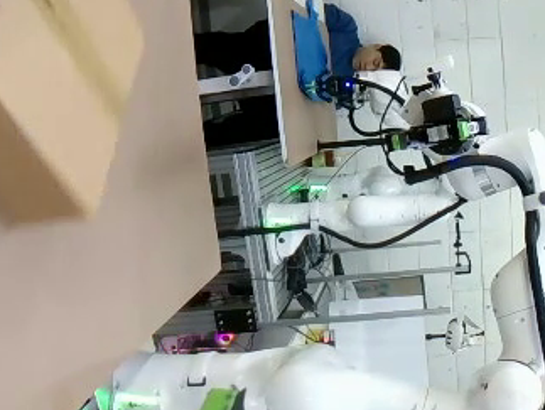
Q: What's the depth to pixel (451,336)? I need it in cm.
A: 292.5 centimetres
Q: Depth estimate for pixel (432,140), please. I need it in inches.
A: 34.6 inches
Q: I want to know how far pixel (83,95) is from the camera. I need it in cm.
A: 58.1 centimetres
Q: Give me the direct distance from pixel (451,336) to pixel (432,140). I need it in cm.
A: 227.8 centimetres
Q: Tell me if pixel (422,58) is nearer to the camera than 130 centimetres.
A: no
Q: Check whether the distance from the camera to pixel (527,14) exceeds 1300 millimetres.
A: yes
